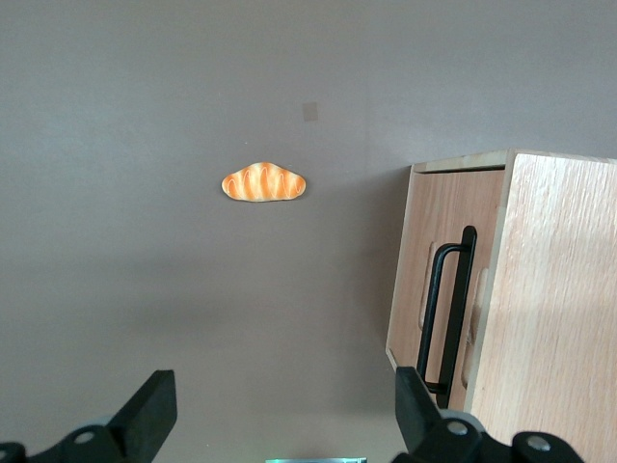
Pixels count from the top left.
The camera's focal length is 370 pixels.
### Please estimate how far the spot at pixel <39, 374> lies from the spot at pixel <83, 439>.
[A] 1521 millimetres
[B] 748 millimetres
[B]

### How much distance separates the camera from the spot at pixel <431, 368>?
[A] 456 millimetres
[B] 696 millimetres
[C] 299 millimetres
[A]

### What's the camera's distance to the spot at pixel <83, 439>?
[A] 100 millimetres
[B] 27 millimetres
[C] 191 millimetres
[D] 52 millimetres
[A]

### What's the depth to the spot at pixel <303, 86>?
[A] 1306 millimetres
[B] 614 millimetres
[B]

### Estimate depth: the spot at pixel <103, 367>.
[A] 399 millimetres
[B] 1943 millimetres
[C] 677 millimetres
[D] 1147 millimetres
[C]

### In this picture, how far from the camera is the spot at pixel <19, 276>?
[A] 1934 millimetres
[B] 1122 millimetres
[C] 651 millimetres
[C]

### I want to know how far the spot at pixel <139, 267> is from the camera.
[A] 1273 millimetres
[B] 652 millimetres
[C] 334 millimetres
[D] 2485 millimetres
[B]

